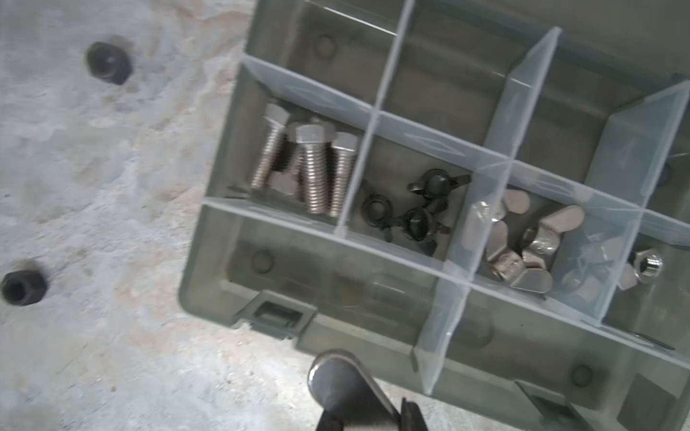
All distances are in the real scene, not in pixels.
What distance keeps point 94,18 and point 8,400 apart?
0.264m

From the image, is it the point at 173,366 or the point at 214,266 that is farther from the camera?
the point at 173,366

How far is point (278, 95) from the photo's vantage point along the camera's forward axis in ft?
0.722

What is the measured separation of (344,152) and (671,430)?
246mm

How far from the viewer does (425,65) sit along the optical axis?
21.6 cm

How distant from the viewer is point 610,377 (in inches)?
8.22

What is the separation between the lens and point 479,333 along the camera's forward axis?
21.7 cm

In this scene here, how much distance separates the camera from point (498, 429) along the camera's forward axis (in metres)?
0.220

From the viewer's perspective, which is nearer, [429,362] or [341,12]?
[429,362]

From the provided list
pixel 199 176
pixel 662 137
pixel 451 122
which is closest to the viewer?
pixel 662 137

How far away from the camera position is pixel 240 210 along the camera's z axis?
0.171 metres

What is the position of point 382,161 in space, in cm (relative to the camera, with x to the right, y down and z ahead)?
(2.6, -3.3, 22.0)

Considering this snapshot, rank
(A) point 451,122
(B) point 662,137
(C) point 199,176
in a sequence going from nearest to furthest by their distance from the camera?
(B) point 662,137 → (A) point 451,122 → (C) point 199,176

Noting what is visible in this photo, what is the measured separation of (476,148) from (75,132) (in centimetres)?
26.4

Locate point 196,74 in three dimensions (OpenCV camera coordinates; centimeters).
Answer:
(-9.8, -8.8, 23.4)

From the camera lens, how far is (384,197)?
0.709 feet

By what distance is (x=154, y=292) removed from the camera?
24.1 centimetres

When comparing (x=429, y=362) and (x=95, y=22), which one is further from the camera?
(x=95, y=22)

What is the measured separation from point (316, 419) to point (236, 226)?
0.470 ft

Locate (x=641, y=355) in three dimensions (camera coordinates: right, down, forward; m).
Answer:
(0.201, 0.089, 0.196)

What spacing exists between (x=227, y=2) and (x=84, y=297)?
21.6 centimetres

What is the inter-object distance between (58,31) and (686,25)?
0.415m

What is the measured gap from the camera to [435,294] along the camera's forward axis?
211 millimetres
